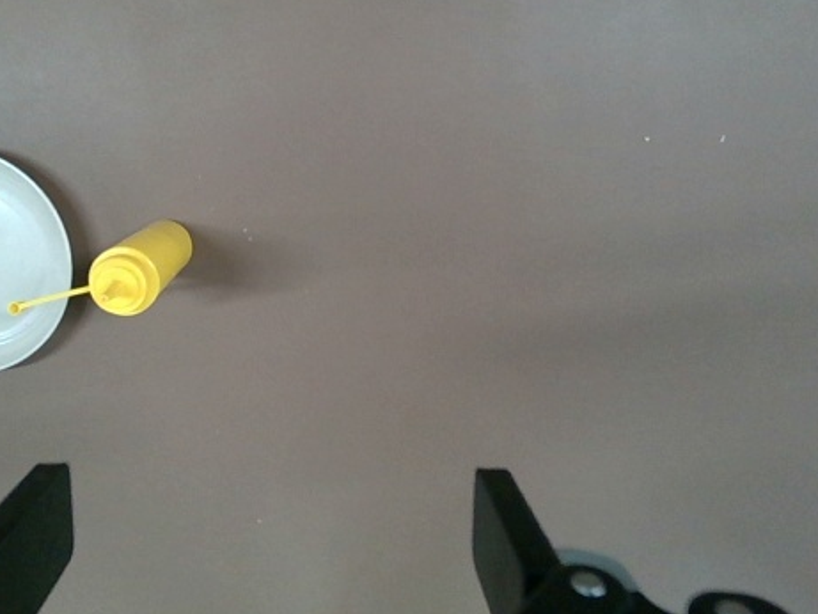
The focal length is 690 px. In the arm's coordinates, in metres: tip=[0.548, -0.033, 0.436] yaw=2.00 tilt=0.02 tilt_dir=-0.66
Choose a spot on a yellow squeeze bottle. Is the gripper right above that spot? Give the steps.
Yellow squeeze bottle: at (139, 268)
Where the gripper would land: (315, 239)
Gap right in the image ≈ -0.114 m
Gap up in the image ≈ 0.001 m
Image right, in the arm's axes = (cos(yaw), sin(yaw)) = (cos(2.00), sin(2.00)) = (-0.416, 0.909)
Image up, in the arm's axes = (-sin(yaw), cos(yaw)) = (-0.909, -0.416)
Move = gap right × image right + gap up × image up = -0.114 × (-0.416, 0.909) + 0.001 × (-0.909, -0.416) = (0.047, -0.104) m
Target = tip + move = (0.548, -0.033) + (0.047, -0.104) = (0.595, -0.137) m
Length of the move = √(0.047² + (-0.104)²) = 0.114 m
Lined up (within 0.02 m)? 0.114 ≥ 0.02, so no
